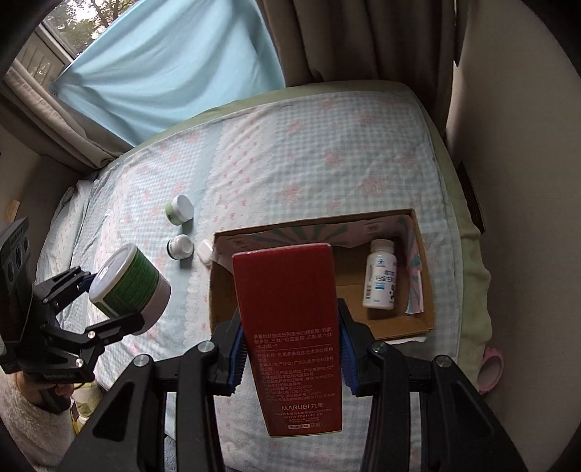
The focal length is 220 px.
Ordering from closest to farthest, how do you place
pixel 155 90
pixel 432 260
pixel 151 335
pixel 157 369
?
pixel 157 369
pixel 432 260
pixel 151 335
pixel 155 90

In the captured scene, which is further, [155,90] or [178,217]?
[155,90]

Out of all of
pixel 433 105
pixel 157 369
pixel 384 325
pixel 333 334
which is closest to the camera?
pixel 157 369

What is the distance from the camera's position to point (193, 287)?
0.470 meters

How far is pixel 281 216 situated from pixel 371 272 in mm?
216

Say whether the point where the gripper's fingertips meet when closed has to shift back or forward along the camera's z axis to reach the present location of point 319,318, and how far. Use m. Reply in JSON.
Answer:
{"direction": "back", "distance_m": 0.035}

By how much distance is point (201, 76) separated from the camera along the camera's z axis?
70.8 cm

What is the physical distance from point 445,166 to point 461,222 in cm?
13.9

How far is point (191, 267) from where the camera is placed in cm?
48.9

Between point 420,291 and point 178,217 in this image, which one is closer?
point 420,291

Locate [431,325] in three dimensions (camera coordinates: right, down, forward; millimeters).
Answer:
(176, 97, 228)

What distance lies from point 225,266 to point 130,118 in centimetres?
121.8

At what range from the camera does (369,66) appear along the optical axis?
51.1 cm

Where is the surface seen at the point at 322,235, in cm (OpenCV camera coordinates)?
(5.1, -1.9, 35.4)

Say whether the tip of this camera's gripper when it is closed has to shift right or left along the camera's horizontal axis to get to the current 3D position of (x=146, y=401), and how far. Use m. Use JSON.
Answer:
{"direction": "left", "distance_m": 0.050}

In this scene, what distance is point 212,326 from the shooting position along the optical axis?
0.320 m

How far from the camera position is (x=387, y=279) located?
30.7 centimetres

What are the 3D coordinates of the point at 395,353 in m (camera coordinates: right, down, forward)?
(0.041, 0.041, 0.073)

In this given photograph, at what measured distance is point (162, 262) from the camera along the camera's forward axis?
522 mm

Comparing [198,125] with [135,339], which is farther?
[198,125]

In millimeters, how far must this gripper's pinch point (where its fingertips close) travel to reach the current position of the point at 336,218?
204

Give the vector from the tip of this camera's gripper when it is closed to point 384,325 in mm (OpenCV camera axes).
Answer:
(134, 77, 160)

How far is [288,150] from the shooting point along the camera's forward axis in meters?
0.503

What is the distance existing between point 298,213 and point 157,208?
454 mm

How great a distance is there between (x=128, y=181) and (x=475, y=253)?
114.1 centimetres

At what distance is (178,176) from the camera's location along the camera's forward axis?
0.603 meters

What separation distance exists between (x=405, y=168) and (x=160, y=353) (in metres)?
0.707
